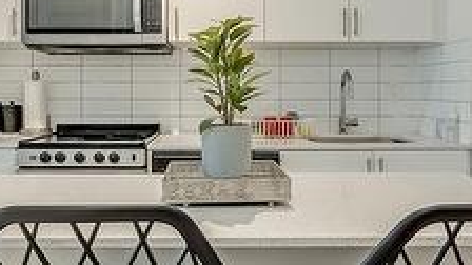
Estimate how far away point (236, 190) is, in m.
1.638
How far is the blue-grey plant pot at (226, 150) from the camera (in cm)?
167.9
